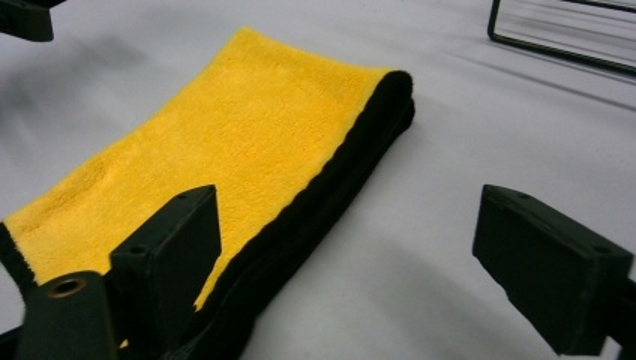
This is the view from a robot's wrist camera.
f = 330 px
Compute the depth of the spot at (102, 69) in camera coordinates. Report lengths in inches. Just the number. 11.6
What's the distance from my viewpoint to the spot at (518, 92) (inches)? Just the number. 7.3
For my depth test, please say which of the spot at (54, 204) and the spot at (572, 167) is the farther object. spot at (54, 204)
